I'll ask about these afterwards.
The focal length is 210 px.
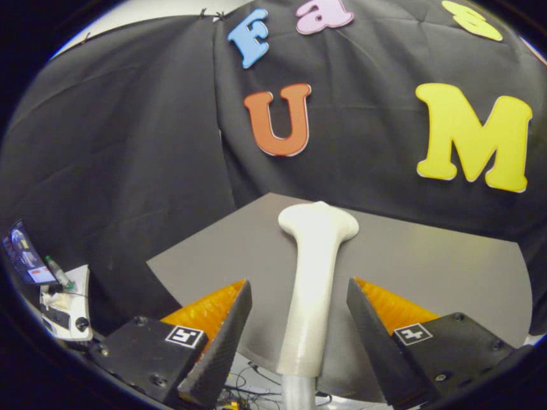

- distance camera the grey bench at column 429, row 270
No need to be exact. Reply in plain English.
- 6 in or so.
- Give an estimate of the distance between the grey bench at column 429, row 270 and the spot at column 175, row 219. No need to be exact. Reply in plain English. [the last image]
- Roughly 33 in.
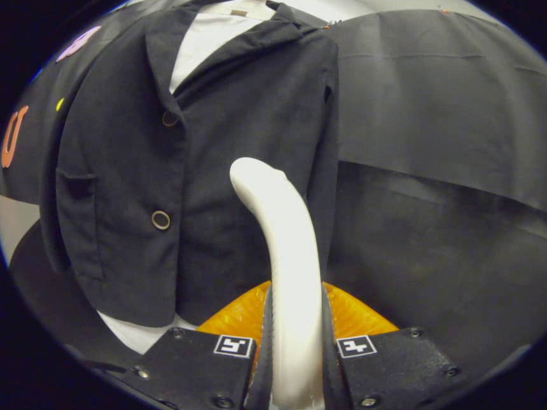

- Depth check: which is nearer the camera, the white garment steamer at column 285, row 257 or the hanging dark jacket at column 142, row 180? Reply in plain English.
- The closer one is the white garment steamer.
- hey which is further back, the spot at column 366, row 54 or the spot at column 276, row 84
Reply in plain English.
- I think the spot at column 366, row 54.
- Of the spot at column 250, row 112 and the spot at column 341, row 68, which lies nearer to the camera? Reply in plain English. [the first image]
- The spot at column 341, row 68 is in front.
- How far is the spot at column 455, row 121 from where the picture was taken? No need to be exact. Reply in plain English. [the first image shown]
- The camera is 13 in from the spot at column 455, row 121.
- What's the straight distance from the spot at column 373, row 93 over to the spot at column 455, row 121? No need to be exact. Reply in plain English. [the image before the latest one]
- My estimate is 10 in.
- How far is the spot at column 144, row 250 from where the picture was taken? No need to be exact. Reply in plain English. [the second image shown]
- The depth is 7 in.
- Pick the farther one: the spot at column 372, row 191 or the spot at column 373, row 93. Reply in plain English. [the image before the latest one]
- My answer is the spot at column 372, row 191.
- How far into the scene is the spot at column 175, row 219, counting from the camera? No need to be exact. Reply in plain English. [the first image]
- Maybe 31 in.
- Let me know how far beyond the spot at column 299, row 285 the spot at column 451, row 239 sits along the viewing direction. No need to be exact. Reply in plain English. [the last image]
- The gap is 6 in.
